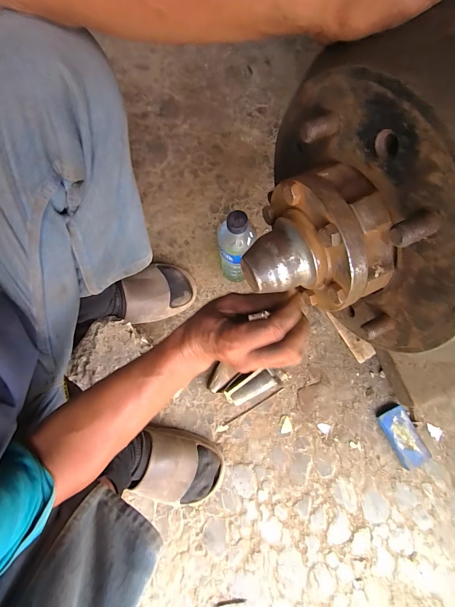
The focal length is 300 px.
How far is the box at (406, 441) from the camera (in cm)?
58.7
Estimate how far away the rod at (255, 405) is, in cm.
62.1
